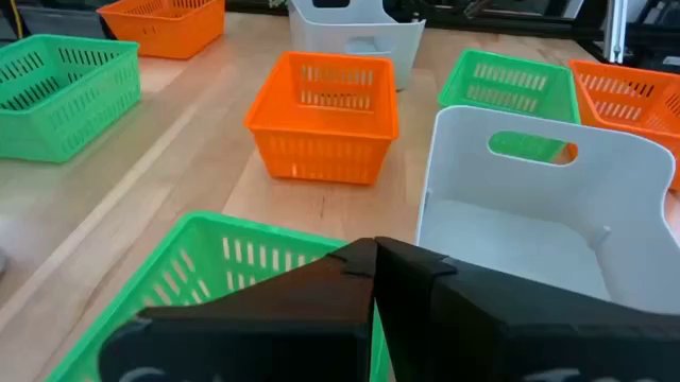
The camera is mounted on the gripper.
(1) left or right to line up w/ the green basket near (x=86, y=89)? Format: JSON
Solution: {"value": "left"}
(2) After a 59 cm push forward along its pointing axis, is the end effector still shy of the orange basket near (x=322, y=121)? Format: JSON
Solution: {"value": false}
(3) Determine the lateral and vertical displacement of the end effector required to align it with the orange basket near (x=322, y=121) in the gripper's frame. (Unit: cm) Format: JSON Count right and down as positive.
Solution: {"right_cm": -3.4, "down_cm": -0.3}
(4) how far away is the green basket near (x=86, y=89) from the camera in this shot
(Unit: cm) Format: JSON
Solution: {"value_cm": 30.1}
